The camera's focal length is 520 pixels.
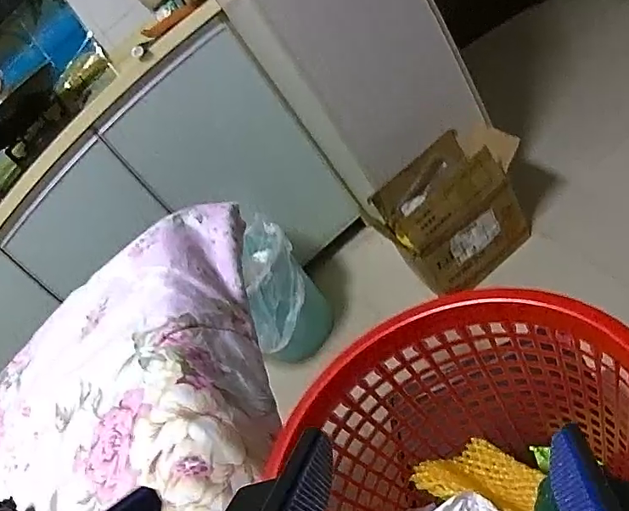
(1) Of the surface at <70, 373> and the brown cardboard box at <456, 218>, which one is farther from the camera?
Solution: brown cardboard box at <456, 218>
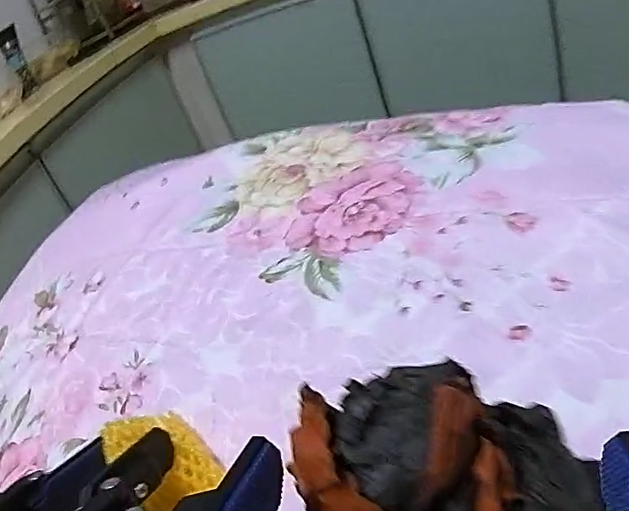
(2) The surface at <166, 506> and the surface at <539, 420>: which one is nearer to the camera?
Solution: surface at <539, 420>
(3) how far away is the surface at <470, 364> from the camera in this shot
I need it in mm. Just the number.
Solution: 199
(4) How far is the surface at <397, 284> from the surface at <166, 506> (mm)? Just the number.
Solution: 146
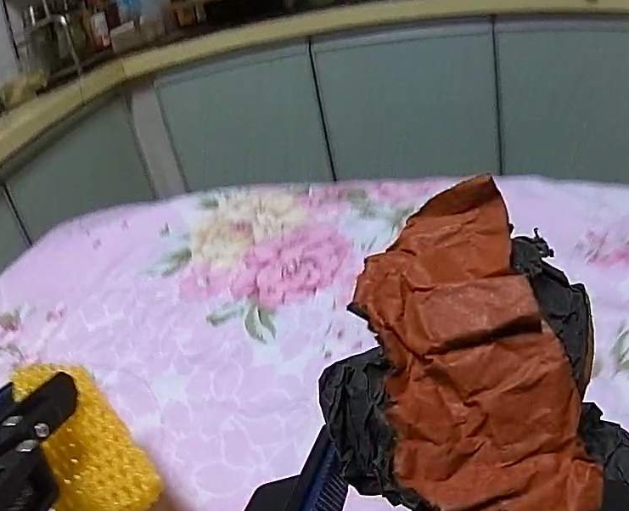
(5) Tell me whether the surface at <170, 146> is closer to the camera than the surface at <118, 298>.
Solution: no
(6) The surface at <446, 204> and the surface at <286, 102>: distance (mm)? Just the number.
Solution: 1032
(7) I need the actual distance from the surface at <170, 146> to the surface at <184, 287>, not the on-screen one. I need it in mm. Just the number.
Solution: 889
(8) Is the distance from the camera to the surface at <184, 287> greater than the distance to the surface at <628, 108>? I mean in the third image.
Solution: no
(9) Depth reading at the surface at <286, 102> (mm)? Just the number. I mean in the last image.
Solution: 1069
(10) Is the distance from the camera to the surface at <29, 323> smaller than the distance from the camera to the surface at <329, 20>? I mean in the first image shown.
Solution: no
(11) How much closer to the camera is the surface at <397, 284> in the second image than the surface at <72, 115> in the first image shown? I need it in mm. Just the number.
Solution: 937
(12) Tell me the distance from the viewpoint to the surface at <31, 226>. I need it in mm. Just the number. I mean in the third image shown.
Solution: 817
